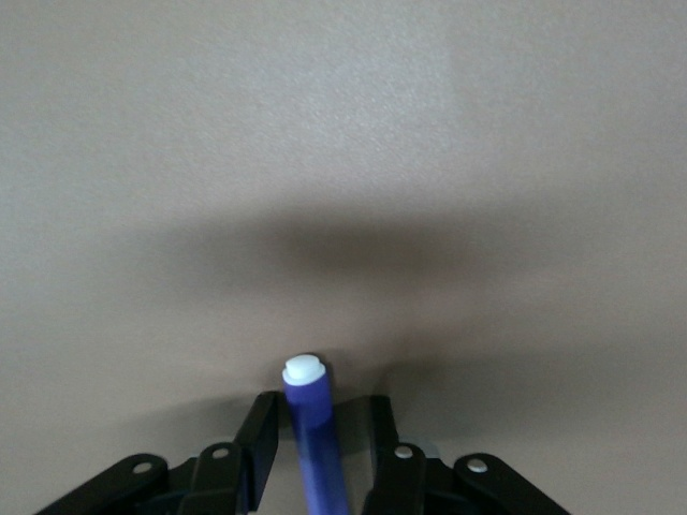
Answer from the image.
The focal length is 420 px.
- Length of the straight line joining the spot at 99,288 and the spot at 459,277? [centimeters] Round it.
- around 13 cm
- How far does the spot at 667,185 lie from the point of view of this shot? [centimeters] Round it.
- around 13 cm
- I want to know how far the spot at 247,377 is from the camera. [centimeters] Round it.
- around 15 cm
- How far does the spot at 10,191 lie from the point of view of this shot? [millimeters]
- around 141 mm
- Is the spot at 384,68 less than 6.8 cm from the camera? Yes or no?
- no
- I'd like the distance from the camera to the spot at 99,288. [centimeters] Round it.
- around 15 cm
